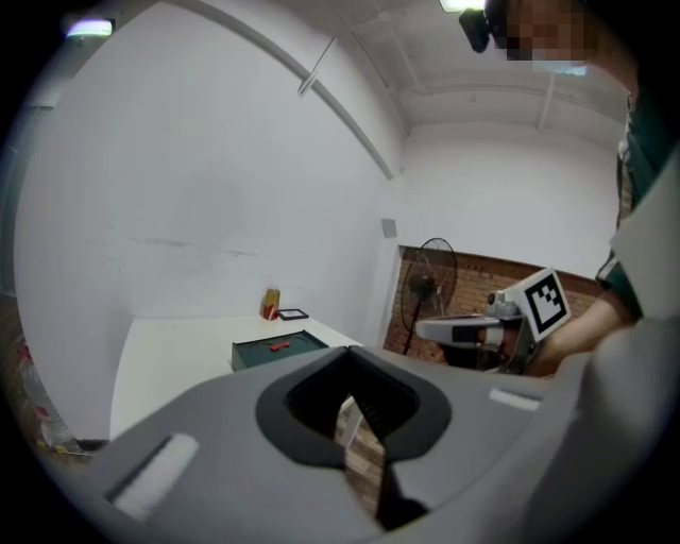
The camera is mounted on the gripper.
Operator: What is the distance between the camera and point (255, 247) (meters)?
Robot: 0.660 m
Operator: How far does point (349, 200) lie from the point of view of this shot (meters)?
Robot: 1.103 m
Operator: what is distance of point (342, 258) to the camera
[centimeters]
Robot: 117.0 cm
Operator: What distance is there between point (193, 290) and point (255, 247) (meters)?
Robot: 0.311 m
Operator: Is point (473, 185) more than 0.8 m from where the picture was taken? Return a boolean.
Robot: true
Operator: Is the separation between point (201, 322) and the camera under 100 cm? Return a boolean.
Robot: true
